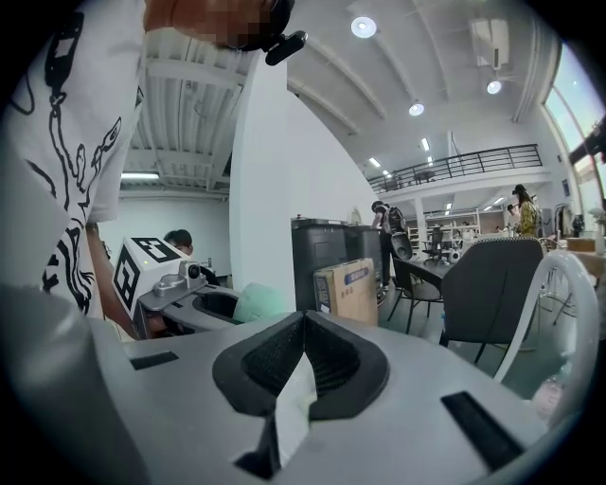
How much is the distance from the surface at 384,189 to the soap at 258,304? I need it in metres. 6.4 m.
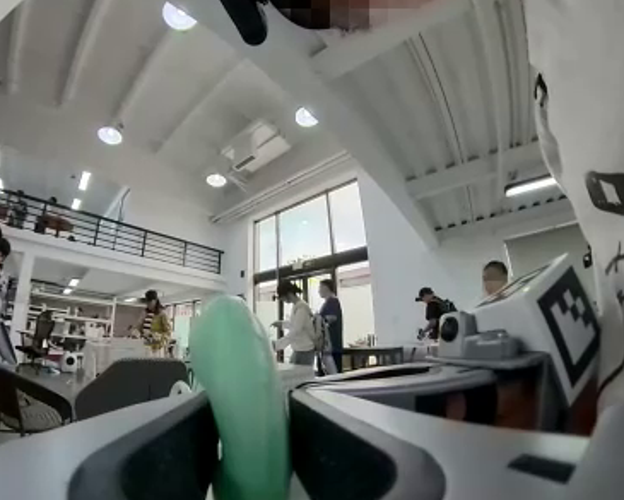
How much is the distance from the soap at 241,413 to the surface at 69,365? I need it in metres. 5.4 m.
